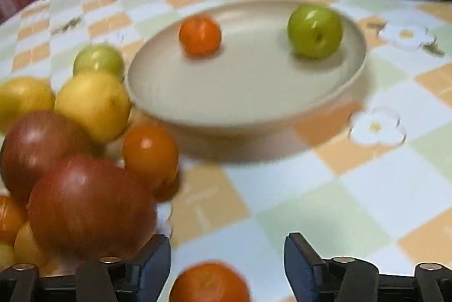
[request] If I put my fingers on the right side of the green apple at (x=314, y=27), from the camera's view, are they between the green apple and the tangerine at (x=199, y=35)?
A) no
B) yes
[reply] A
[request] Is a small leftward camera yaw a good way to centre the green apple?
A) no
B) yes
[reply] A
